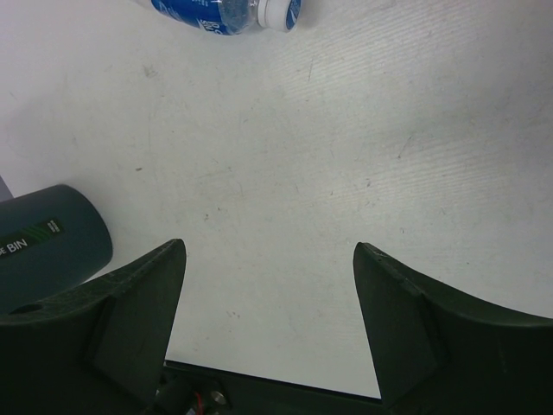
How far would my fingertips travel in a straight line to get to the bottle at (218, 16)? Roughly is fine. Tell me briefly.
The fingertips are 7in from the bottle at (218, 16).
